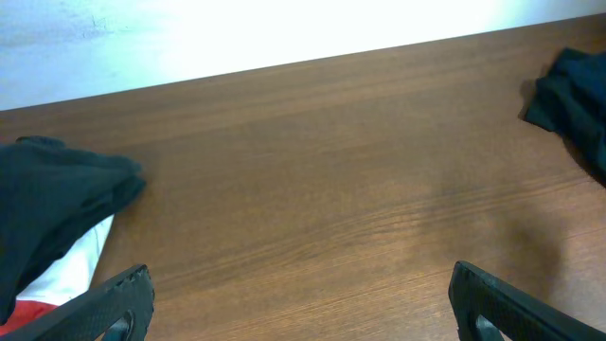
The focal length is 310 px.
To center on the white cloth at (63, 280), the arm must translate left.
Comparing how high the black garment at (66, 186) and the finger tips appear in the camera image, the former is higher.
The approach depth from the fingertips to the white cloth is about 7.7 in.
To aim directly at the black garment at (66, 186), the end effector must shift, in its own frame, down.
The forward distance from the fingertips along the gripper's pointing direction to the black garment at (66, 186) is 9.9 in.
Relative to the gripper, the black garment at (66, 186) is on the left.
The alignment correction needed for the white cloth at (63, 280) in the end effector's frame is 11.2 in to the left and 8.1 in down.
